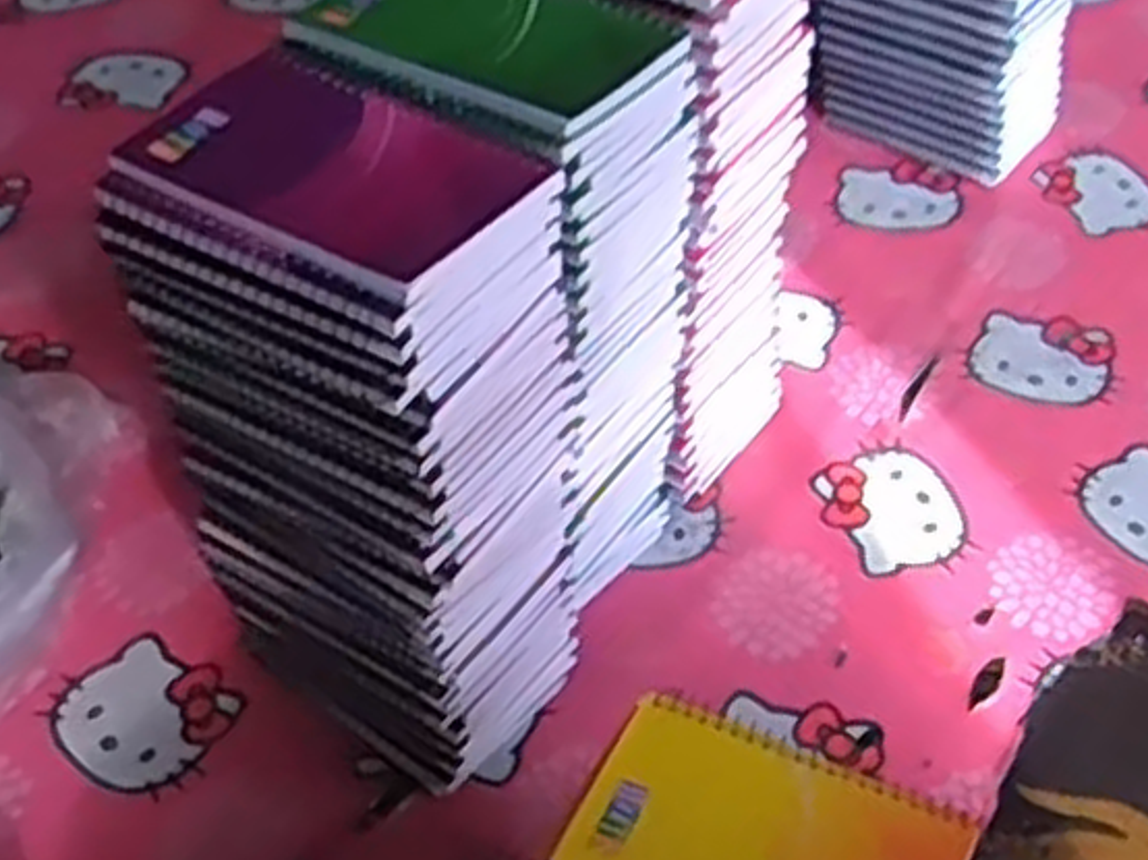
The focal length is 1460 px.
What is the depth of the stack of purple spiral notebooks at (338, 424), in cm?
58.8
